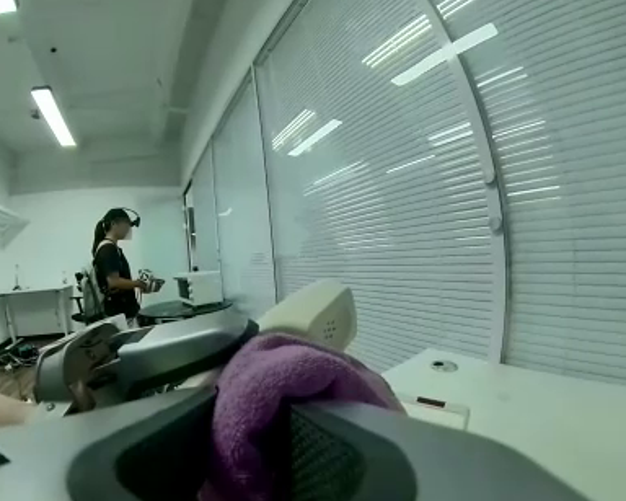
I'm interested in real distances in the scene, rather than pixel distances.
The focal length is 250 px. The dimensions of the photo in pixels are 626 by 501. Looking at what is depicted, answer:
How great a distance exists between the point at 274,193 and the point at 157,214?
317.9cm

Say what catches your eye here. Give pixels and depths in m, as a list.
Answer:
- purple cloth [281,389]: 0.084 m

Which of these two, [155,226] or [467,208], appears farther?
[155,226]

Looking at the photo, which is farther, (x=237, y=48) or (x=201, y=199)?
(x=201, y=199)

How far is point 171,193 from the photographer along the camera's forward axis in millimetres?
3703

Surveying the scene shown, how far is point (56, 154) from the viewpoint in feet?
8.276

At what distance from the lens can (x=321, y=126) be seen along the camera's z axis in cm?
102.8

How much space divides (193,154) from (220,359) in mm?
3456

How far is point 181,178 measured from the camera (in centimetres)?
372.0

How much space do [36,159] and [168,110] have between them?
2570 millimetres

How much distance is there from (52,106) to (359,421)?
3233mm

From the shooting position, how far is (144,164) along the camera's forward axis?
11.306ft

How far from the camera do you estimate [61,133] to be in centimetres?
177.6

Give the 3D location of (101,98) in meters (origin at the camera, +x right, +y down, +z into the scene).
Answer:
(-2.651, -2.145, 2.218)

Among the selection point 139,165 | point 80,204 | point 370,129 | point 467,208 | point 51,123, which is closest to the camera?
point 467,208

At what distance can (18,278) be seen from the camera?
80.10 inches

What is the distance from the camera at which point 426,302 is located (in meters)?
0.721

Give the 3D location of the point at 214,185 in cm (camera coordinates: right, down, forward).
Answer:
(-96.4, -67.4, 230.0)
